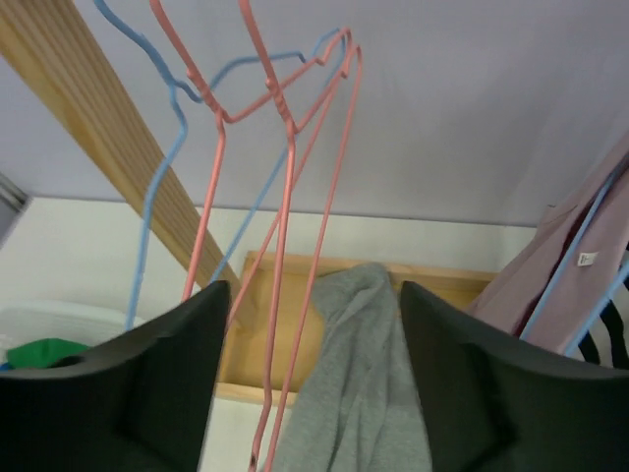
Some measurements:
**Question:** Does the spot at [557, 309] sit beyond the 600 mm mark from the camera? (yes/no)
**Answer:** no

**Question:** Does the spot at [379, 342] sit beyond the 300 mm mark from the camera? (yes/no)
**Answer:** yes

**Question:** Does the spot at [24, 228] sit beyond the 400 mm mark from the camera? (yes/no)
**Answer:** yes

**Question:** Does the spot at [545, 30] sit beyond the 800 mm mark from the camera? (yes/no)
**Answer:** no

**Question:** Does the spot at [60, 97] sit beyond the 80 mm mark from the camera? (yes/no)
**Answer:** yes

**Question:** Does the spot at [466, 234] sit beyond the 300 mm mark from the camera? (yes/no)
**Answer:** yes

